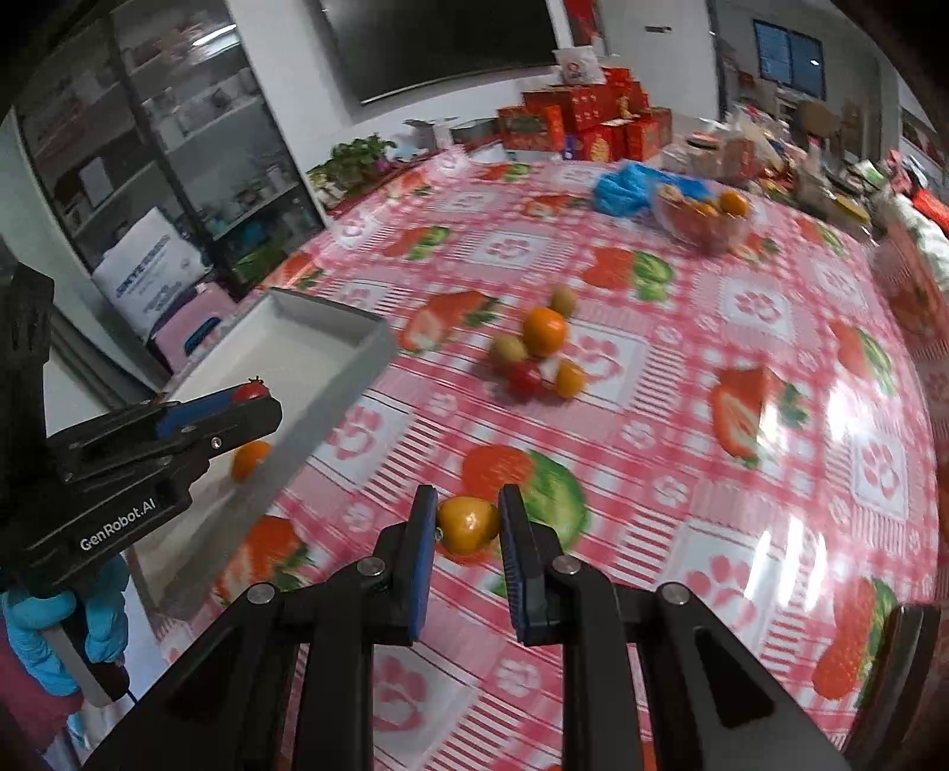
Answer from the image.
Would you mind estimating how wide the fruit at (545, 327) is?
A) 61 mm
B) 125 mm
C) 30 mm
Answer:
C)
